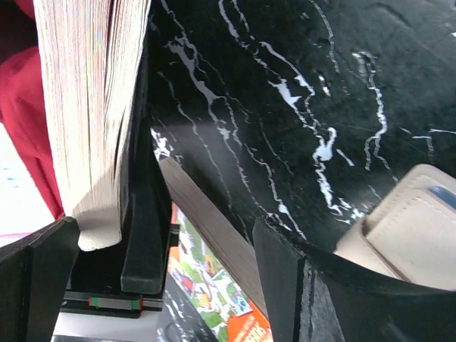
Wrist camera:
Would you be wrong to say the beige wallet at x=425, y=240 is in neither the centre nor the left of the picture?
no
For a person standing opposite the camera and facing it, which side of the beige wallet at x=425, y=240 is the book at x=90, y=29 on from their point of view, left or right?
right
If I pad the canvas so the book at x=90, y=29 ends up centred, which side needs the extra padding, left or right?
left
Looking from the bottom of the picture upward, is the beige wallet at x=425, y=240 seen later than the book at x=90, y=29?
no
